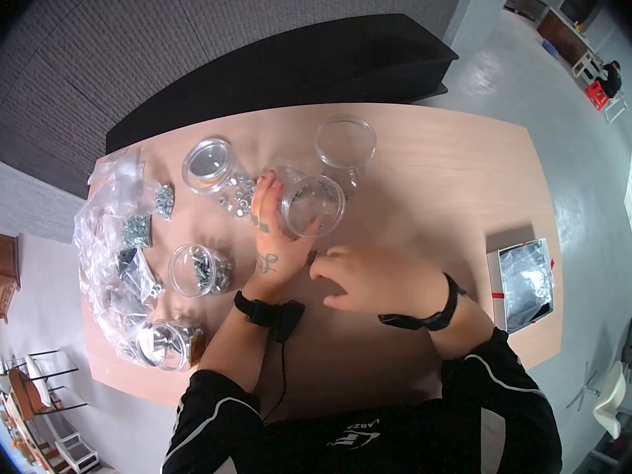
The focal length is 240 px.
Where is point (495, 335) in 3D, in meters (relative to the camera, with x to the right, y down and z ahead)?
(0.275, 0.148, 0.274)

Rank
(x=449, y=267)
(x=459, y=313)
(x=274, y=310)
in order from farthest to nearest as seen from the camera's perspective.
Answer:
(x=449, y=267)
(x=274, y=310)
(x=459, y=313)

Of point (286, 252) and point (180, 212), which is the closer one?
point (286, 252)

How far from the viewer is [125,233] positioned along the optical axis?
418 mm

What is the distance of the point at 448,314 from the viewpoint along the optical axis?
0.240 metres

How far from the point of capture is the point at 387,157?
45.2 centimetres

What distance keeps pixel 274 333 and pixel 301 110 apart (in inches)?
17.66

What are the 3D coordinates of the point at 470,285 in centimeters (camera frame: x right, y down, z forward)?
(30.2, 9.2, 40.2)

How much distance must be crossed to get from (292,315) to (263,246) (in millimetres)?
122

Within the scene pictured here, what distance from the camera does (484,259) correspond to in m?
0.409

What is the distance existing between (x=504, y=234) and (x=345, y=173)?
372 mm

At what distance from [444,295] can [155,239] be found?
20.76 inches

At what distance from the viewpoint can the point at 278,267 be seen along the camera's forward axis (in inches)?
13.72

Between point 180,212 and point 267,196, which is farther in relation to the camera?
point 180,212

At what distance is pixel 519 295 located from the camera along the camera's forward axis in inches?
14.62

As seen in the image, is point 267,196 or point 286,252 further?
point 286,252

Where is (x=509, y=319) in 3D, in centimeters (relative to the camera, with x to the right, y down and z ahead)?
(40.7, 16.9, 36.8)

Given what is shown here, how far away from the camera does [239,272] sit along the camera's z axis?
42.5 centimetres

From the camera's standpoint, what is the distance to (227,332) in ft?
1.094

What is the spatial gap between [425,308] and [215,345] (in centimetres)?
30.1

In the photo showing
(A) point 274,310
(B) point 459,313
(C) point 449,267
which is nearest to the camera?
(B) point 459,313

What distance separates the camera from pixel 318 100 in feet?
3.212

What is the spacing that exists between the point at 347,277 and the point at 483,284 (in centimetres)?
33.4
